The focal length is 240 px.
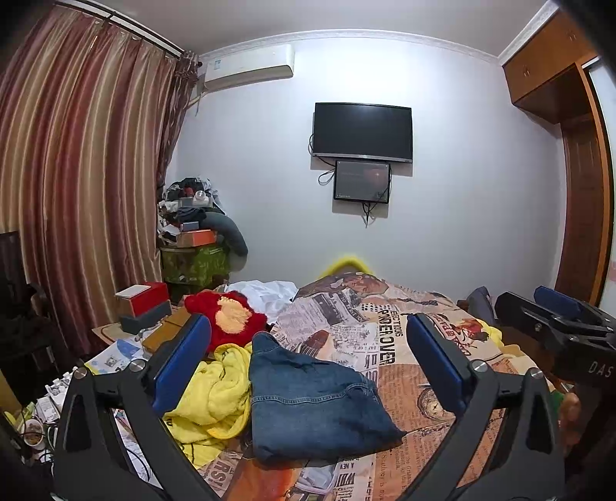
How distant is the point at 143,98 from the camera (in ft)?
4.182

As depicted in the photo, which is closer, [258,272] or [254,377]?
[254,377]

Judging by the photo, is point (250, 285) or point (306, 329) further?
point (250, 285)

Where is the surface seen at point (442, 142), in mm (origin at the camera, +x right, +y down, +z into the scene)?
(1023, -816, 1481)

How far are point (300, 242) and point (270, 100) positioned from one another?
4.080ft

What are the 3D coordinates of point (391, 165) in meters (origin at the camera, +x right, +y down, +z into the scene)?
(0.614, -0.617, 1.611)

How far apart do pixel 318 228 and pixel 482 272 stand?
143.7 cm

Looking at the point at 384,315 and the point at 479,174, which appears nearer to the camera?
the point at 384,315

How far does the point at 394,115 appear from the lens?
148.1 cm

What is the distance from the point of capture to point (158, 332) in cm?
69.0

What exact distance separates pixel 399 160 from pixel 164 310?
1.770 meters

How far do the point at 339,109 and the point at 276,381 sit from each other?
1763 millimetres

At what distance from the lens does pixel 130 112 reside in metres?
1.217

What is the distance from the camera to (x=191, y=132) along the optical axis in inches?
75.08

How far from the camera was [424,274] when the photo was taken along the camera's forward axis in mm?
1699

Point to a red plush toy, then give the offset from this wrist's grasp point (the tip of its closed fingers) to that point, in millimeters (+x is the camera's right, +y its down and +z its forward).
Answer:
(227, 320), offset (-261, 196, 573)

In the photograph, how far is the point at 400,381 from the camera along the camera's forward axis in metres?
0.467

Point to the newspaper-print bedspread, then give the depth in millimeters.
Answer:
[384,347], 607 millimeters

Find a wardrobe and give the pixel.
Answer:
(577, 193)

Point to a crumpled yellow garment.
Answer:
(215, 397)

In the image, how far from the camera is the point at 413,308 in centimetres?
84.9
